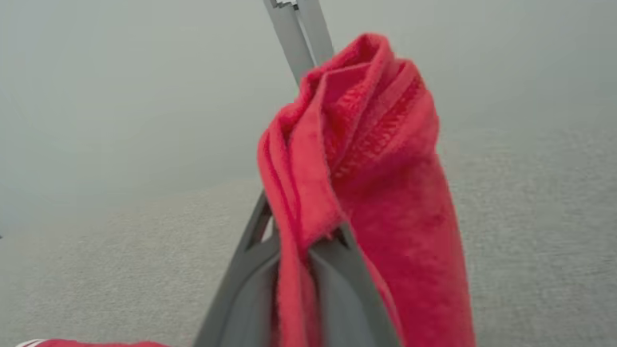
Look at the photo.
Query: Is it the spot at (85,299) or the spot at (572,53) that's farther from the camera? Use a full sentence.
Result: When the spot at (85,299) and the spot at (572,53) are compared by camera distance, the farther is the spot at (572,53).
Query: Depth to the spot at (157,244), please. Use a full sentence.
Result: In this image, the depth of the spot at (157,244) is roughly 14.6 in.
Query: The spot at (145,43) and the spot at (82,233): which one is nearer to the camera? Use a full sentence.
Result: Checking the spot at (145,43) against the spot at (82,233), the one with less depth is the spot at (82,233).
Query: Estimate the distance between the camera and the spot at (62,95). Use a full sentence.
Result: The depth of the spot at (62,95) is 28.8 in.
Query: From the camera, how far is the spot at (7,242)? Use a full sentence.
Result: The spot at (7,242) sits 20.6 in from the camera.
